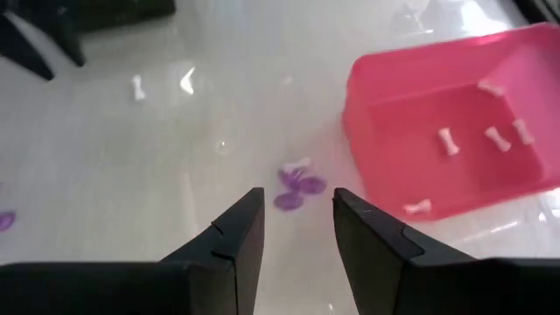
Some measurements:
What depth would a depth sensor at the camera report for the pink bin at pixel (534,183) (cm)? 24.7cm
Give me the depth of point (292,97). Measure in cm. 27.6cm
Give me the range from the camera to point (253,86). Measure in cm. 27.9cm
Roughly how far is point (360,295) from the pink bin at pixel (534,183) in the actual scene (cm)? 25.9cm
